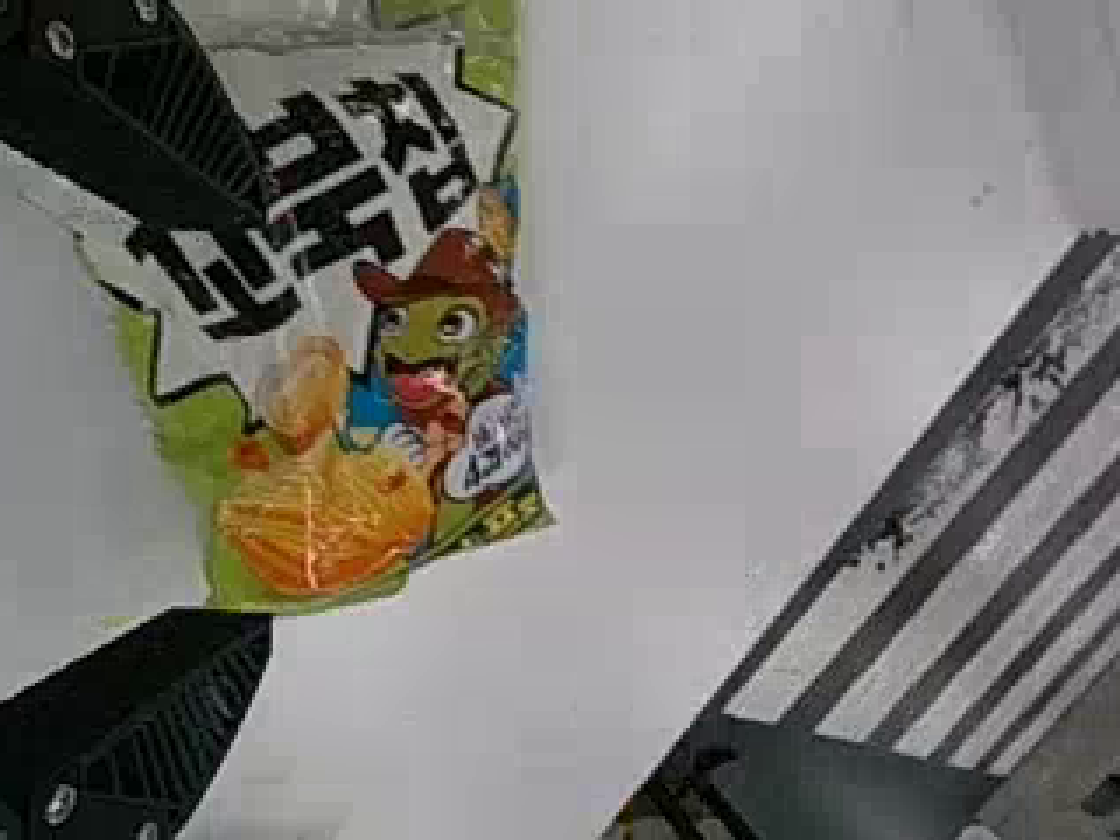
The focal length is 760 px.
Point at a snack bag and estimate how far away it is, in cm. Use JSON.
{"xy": [379, 271], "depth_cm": 25.8}
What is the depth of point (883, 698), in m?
3.13
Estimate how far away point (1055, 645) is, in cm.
409.7
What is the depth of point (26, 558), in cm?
28.6
